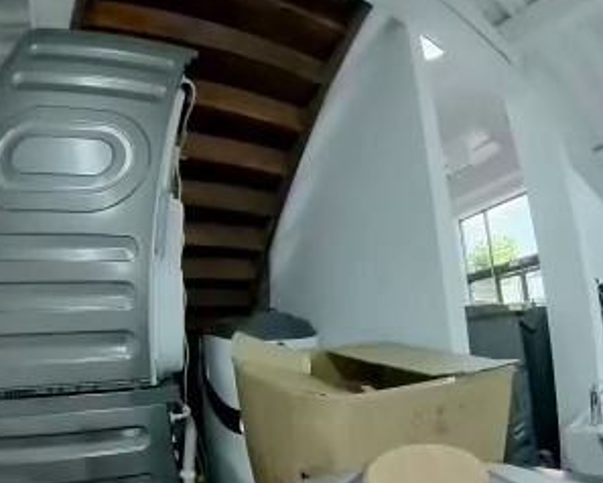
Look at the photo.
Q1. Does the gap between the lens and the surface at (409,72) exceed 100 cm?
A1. Yes

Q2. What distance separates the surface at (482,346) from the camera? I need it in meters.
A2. It's about 1.025 m away.

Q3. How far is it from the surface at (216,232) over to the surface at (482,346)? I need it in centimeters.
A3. roughly 170.4 cm

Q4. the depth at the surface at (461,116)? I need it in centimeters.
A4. Roughly 318.5 cm.

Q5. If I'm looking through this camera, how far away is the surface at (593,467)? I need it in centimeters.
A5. I'd say 50.9 cm.

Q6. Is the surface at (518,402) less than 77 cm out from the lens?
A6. No

